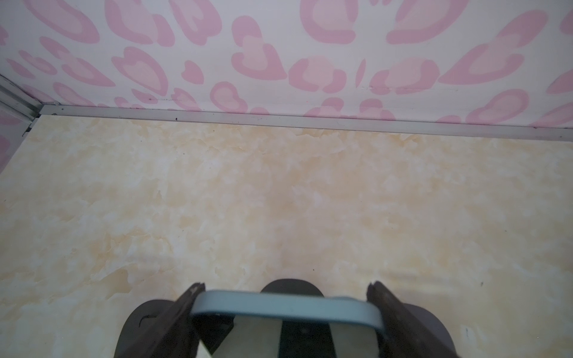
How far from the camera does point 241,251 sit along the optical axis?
239mm

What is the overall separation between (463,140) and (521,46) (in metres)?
0.101

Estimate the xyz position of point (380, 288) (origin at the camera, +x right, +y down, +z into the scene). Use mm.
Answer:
(42, 44, 87)

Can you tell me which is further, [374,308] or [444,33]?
[444,33]

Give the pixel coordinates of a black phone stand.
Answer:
(145, 322)

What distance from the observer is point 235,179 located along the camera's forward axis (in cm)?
27.5

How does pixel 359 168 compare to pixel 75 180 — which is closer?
pixel 359 168

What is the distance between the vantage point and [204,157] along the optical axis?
29.2 centimetres

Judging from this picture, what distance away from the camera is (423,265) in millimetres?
216

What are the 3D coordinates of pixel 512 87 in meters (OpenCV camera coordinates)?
(0.271, -0.103, 0.239)

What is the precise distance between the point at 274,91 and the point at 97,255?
1.008ft

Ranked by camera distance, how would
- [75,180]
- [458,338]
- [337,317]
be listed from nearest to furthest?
[337,317] < [458,338] < [75,180]

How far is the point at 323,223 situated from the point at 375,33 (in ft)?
0.656

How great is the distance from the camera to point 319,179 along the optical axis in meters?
0.264

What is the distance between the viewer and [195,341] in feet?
0.268

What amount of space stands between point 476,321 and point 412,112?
0.788 ft

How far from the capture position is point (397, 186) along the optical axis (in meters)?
0.251

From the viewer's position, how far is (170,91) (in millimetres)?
320
